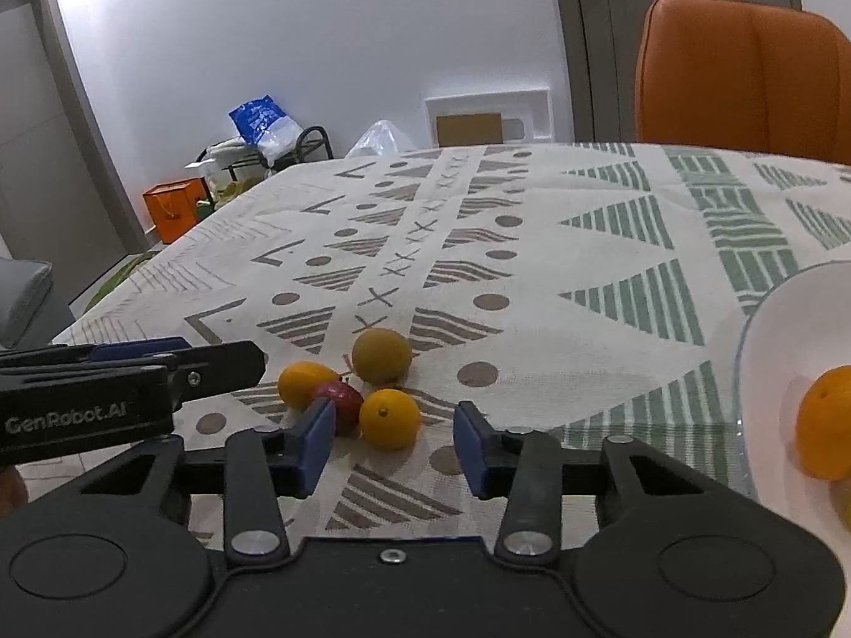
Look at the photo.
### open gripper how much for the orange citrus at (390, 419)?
about 2.5 cm

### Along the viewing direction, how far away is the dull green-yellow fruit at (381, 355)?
about 21.2 cm

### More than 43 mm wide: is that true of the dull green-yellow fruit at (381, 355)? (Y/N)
N

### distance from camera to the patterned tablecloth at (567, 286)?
about 24.0 cm

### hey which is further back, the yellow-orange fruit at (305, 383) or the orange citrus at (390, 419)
the yellow-orange fruit

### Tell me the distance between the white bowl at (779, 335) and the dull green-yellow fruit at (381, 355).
about 17.5 cm

